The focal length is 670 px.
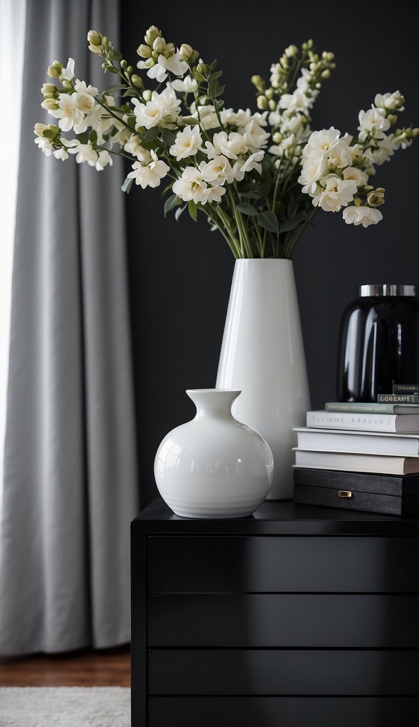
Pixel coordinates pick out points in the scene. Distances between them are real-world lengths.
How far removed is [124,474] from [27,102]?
1178 mm

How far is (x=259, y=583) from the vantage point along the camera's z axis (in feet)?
3.88

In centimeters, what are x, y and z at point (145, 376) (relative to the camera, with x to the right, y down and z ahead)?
(-21, 4, 219)

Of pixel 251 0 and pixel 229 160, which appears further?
pixel 251 0

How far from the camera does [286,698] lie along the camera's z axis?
1.17m

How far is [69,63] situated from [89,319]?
3.12 ft

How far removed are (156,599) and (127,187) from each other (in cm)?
81

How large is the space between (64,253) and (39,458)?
64cm

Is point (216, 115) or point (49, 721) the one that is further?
point (49, 721)

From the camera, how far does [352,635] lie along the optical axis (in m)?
1.17

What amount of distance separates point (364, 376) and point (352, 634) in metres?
0.49

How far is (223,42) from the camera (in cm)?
213

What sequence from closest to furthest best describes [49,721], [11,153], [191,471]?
[191,471] → [49,721] → [11,153]

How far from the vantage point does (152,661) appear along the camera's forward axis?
118 cm

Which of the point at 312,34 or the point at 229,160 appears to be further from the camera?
the point at 312,34

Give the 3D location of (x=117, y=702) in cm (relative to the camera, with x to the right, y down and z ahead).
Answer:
(-24, 89, 175)

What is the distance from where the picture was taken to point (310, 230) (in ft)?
7.06

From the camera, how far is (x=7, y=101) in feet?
6.91

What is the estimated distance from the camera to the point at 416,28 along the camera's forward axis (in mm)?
2113

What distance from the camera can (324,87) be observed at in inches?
83.7

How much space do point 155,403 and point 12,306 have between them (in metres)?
0.55

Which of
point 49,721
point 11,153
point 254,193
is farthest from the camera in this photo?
point 11,153

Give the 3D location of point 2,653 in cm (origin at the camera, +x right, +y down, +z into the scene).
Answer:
(-63, 88, 201)
